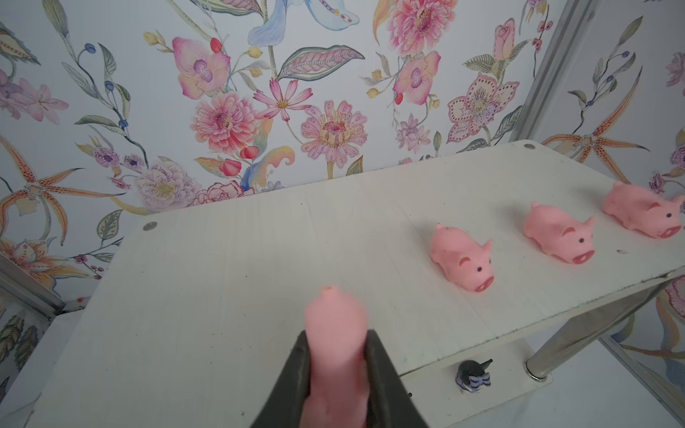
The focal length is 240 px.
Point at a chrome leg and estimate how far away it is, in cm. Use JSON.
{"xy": [590, 324], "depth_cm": 28.3}
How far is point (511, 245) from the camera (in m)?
0.201
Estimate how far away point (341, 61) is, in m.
0.451
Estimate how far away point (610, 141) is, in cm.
46.9
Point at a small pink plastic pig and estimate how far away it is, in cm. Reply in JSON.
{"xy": [462, 257], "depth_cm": 16.1}
